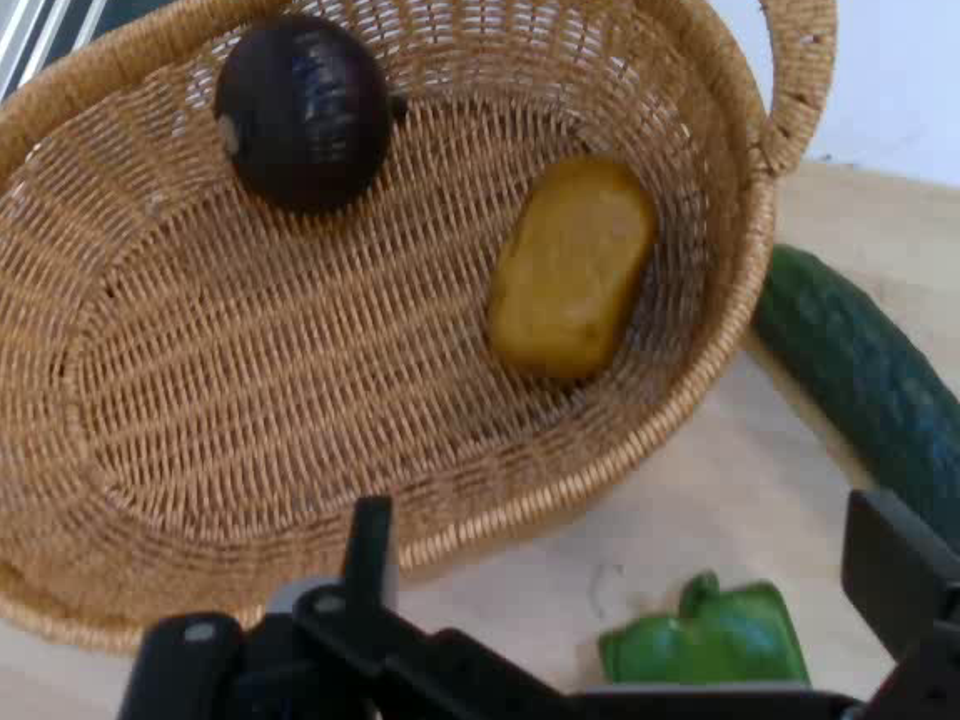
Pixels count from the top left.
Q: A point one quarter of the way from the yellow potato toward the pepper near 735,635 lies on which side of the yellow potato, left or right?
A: right
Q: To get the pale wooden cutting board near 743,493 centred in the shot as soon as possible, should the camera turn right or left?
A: right
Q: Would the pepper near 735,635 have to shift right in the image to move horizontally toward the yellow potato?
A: no
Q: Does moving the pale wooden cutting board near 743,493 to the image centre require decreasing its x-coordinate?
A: yes
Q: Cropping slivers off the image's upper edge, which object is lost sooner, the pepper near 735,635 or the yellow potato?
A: the yellow potato
